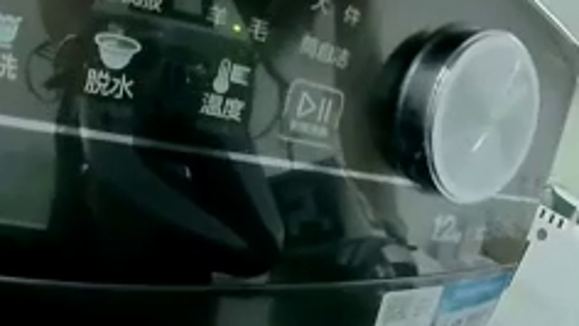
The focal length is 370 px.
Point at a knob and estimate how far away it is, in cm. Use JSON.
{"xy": [462, 116], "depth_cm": 11.9}
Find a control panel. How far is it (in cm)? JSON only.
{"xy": [121, 52], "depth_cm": 7.6}
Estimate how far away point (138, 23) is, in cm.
7.6
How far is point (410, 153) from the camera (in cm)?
12.3
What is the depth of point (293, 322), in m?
0.13
